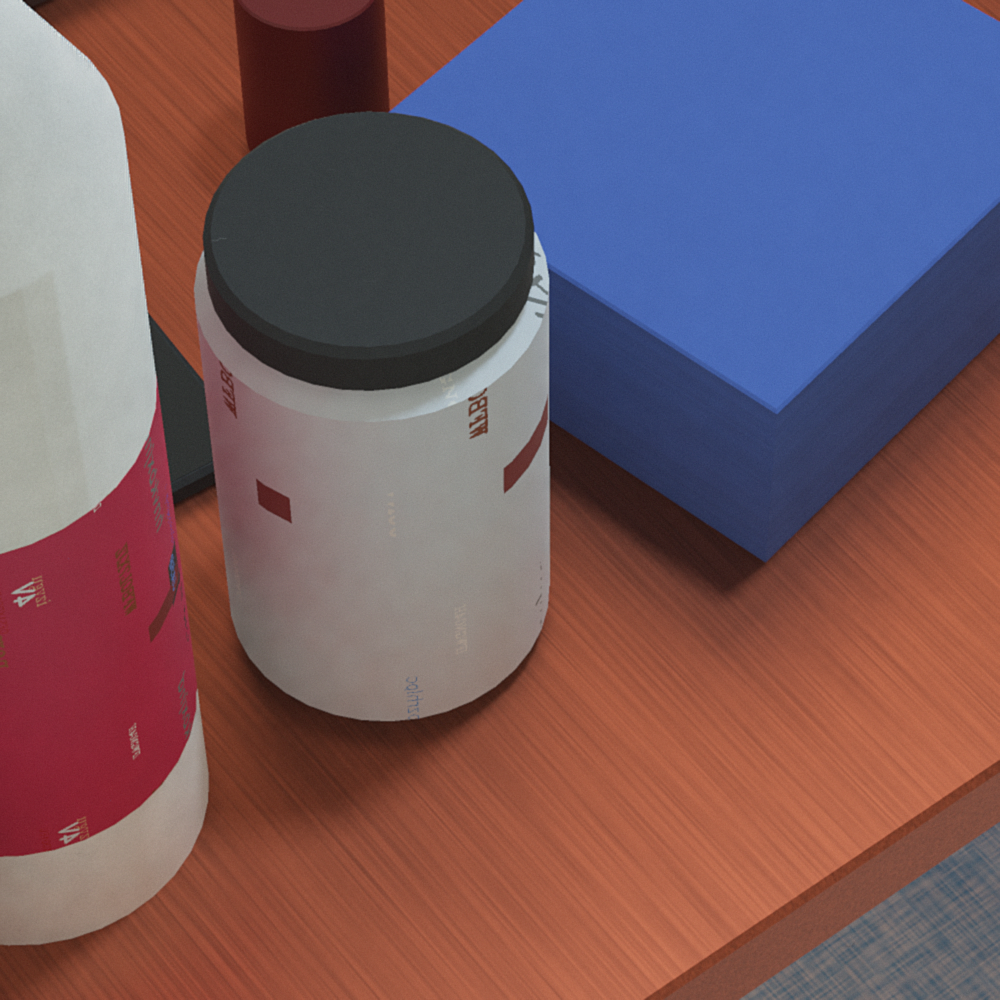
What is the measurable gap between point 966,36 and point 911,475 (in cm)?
12.0

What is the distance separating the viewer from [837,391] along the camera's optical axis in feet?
3.095

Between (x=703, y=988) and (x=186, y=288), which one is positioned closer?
(x=703, y=988)

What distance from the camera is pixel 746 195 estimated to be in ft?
3.160

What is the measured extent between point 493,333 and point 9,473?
130 mm

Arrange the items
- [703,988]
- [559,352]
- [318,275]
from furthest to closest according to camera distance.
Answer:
[559,352], [703,988], [318,275]

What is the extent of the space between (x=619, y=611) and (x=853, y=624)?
0.060 m

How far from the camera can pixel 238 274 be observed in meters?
0.839

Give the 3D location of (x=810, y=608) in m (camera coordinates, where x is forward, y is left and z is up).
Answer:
(0.960, -0.080, -0.028)

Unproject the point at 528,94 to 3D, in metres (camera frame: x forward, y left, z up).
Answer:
(0.986, -0.008, 0.108)

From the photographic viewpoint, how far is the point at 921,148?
973mm

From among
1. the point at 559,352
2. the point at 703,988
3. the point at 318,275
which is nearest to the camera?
the point at 318,275

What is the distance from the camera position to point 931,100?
0.983 meters

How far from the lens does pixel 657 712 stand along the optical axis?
3.085 ft

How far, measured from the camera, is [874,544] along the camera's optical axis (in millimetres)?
972

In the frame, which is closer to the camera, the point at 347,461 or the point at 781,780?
the point at 347,461

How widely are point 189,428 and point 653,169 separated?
5.56 inches

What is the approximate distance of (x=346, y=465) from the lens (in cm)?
85.1

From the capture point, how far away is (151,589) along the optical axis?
82.9cm

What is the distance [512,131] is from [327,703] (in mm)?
162

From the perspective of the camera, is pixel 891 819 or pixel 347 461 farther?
pixel 891 819

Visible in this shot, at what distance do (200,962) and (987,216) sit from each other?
10.98 inches

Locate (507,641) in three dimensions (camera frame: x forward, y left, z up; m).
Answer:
(0.929, -0.002, -0.035)
